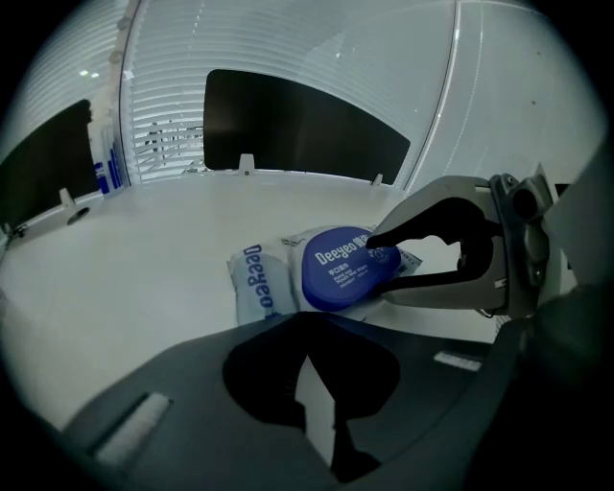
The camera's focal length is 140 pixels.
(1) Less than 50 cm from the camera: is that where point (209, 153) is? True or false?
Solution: True.
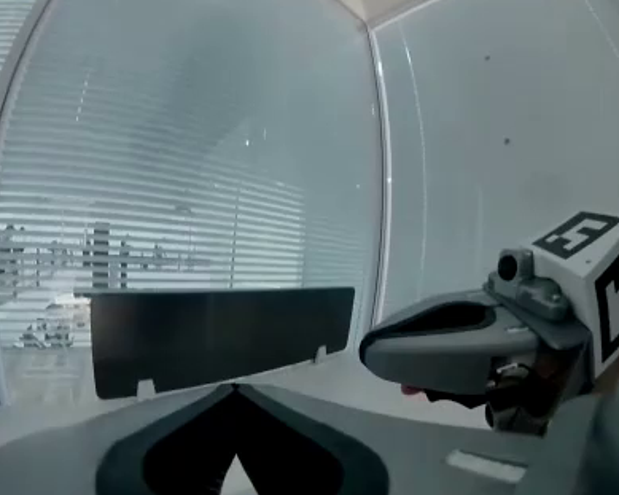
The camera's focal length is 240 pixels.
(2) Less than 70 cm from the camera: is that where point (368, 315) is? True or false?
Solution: False.
